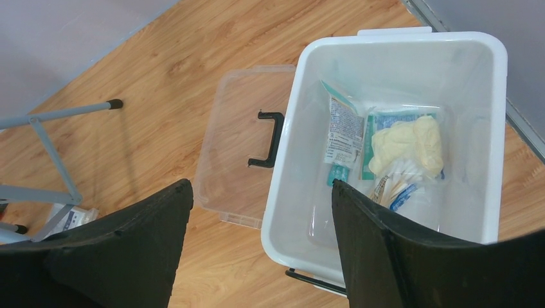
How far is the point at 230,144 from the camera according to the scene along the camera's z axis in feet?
1.39

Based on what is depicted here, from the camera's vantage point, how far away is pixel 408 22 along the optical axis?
37.0cm

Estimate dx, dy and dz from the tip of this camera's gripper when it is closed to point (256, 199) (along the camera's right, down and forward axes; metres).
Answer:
(-0.012, 0.048, 0.234)

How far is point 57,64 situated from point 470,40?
0.72m

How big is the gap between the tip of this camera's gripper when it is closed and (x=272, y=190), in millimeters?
98

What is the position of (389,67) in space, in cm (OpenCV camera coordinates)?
(12.0, -8.6, 27.6)

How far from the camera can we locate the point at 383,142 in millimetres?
330

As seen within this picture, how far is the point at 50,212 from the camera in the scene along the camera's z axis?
533 mm

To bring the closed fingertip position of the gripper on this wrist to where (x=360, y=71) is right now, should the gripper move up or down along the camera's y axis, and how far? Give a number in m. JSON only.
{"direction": "up", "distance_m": 0.105}

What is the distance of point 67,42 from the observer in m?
0.55

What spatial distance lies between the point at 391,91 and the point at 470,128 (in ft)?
0.32

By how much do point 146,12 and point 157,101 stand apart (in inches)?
7.99

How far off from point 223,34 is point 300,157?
320 mm

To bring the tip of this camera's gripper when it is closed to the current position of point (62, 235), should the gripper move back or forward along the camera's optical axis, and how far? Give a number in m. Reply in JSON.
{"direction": "back", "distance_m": 0.073}

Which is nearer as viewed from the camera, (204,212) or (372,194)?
(372,194)

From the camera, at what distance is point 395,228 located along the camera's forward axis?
0.08 metres

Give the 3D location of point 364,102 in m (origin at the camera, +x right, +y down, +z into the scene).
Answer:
(0.122, -0.065, 0.354)

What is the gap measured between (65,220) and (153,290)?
19.49 inches

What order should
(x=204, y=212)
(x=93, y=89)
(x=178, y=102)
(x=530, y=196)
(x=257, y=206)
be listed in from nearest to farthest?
(x=530, y=196) → (x=257, y=206) → (x=204, y=212) → (x=178, y=102) → (x=93, y=89)

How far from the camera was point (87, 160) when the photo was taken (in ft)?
1.75

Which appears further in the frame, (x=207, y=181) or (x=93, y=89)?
(x=93, y=89)

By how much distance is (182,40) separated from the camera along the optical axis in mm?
522

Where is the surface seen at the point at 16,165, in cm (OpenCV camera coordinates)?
(-57.4, 3.0, 61.8)

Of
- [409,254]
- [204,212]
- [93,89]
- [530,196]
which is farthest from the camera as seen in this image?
[93,89]

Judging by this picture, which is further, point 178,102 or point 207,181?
point 178,102

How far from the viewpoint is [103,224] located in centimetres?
8.5

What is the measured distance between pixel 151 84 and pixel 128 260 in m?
0.50
